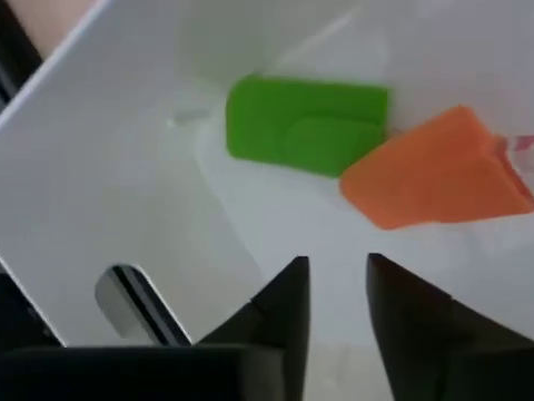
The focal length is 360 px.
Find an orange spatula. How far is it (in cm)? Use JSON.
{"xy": [431, 183], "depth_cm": 12.1}
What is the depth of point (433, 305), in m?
0.071
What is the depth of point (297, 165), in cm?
14.1
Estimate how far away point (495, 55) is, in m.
0.110
